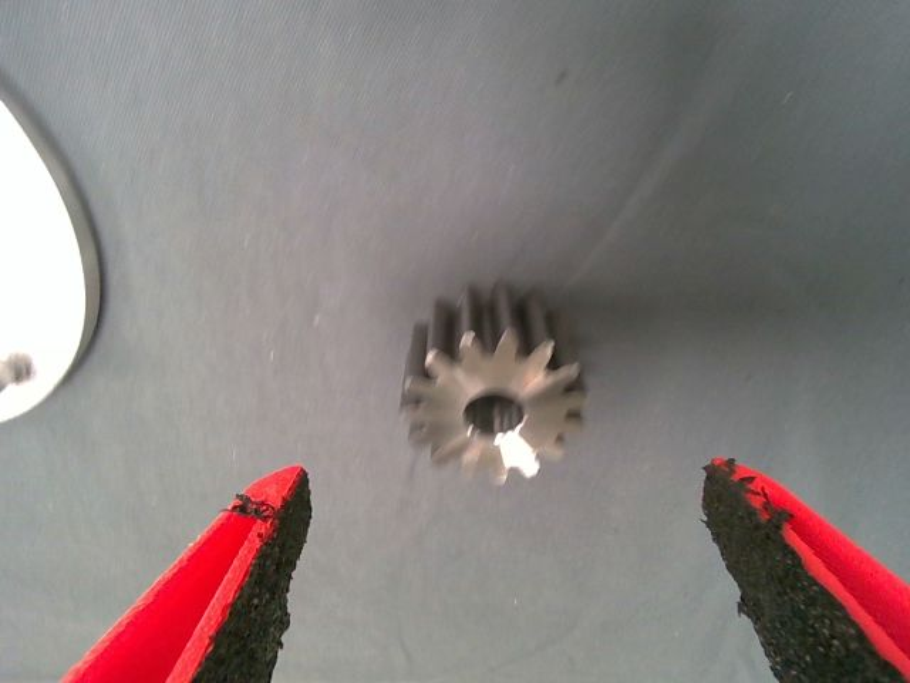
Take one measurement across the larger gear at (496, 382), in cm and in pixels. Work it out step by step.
Real size ≈ 5.2 cm
Endpoints: (476, 469), (517, 293)
Apparent size = sqrt((517 - 476)^2 + (469 - 293)^2) = 181 px
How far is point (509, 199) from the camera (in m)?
0.146
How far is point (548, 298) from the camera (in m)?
0.161
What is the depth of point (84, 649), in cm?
25.5
